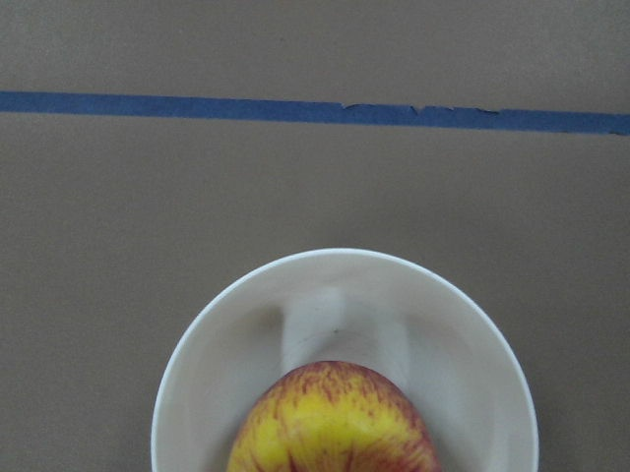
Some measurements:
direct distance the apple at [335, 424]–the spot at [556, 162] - 5.8 inches
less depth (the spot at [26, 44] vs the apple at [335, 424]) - the apple at [335, 424]
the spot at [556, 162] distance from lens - 7.8 inches
